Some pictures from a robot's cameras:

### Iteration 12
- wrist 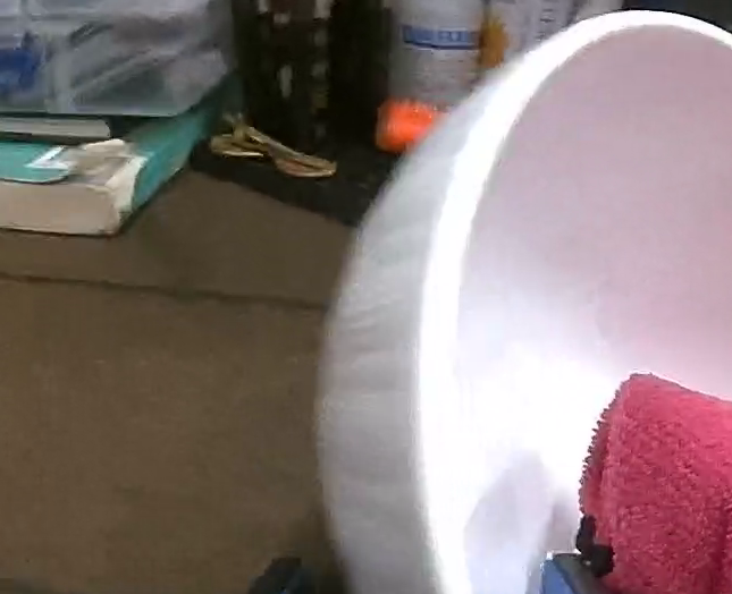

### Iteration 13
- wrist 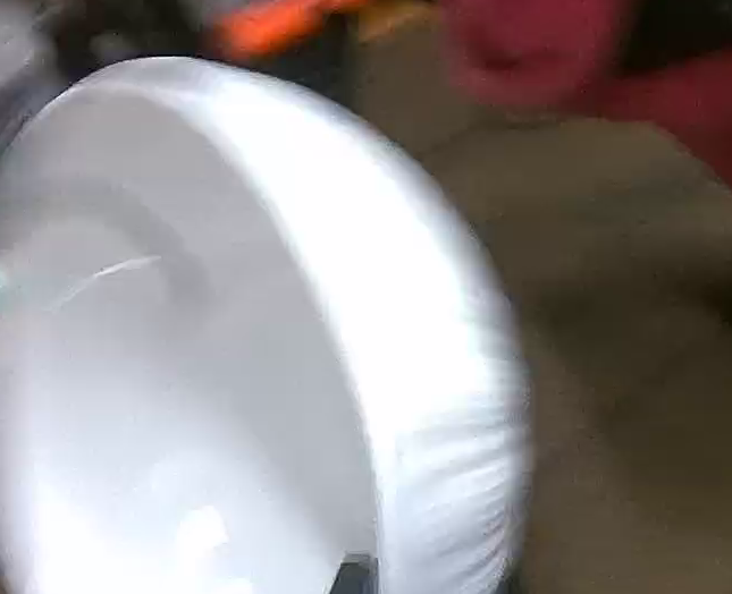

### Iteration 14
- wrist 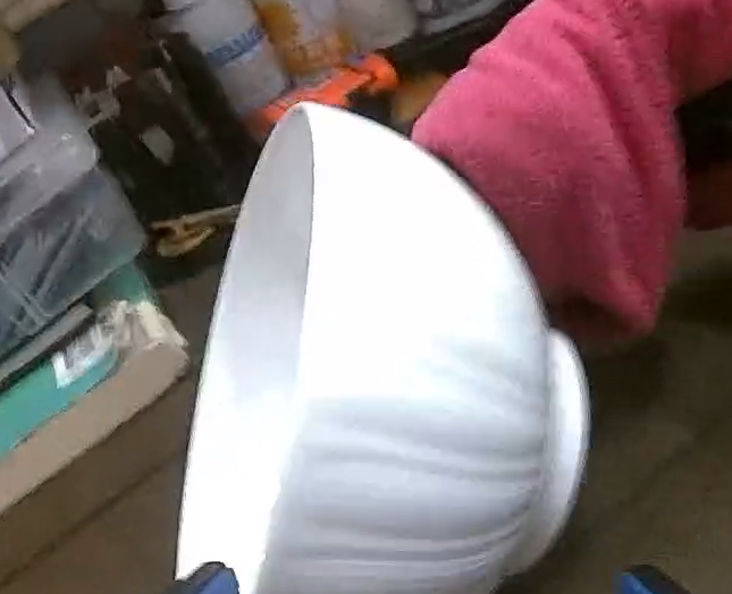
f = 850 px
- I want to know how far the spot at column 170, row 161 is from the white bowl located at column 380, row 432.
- Approx. 26.0 cm
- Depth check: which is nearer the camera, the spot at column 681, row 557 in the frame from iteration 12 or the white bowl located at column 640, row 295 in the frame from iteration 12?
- The spot at column 681, row 557 in the frame from iteration 12
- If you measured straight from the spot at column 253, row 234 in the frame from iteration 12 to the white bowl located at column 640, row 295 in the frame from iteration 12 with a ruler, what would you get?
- Approx. 17.0 cm
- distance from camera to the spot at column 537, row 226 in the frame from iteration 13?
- Approx. 24.0 cm
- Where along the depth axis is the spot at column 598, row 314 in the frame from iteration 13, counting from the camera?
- Approx. 20.9 cm
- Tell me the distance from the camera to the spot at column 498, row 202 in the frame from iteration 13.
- Approx. 25.3 cm
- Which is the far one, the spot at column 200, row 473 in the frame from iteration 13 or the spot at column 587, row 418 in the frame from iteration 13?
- The spot at column 587, row 418 in the frame from iteration 13
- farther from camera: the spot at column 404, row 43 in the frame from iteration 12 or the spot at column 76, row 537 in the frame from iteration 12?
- The spot at column 404, row 43 in the frame from iteration 12
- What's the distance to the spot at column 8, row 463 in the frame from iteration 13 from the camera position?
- Approx. 17.2 cm
